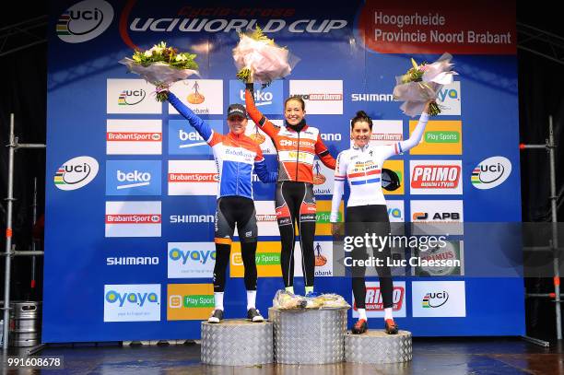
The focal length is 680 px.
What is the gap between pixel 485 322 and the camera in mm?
6754

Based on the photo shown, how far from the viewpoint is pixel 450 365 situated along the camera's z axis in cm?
518

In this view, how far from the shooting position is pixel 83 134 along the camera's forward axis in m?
6.68

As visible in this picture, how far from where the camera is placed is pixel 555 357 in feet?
18.0

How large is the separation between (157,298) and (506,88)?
4.14 metres

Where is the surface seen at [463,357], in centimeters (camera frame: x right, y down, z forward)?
(150, 141, 559)

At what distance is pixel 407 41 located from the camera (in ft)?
22.9

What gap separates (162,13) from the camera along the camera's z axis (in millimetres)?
6855

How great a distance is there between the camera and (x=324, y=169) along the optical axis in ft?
22.2

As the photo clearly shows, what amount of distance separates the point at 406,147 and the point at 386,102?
115 centimetres

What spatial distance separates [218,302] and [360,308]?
1.17 meters

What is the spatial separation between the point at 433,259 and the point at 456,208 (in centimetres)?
56

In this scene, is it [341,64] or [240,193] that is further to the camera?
[341,64]

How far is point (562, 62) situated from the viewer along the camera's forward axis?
7.26 meters

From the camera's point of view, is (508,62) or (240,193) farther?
(508,62)

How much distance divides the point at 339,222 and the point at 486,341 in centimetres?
189

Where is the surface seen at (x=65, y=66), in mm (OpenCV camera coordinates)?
(-2149, -1200, 6715)

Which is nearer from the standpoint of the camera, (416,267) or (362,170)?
(362,170)

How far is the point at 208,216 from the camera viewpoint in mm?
6703

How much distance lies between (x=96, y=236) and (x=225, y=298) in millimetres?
1398

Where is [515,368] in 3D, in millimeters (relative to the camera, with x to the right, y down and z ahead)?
(1730, 1337, 5000)
